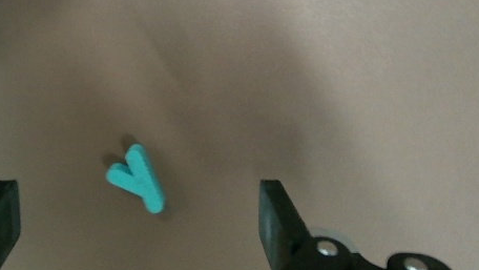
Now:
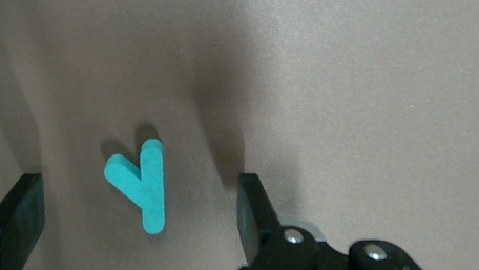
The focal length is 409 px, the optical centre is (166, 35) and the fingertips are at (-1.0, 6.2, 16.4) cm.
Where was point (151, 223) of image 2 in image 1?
[153, 205]
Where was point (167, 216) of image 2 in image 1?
[165, 198]
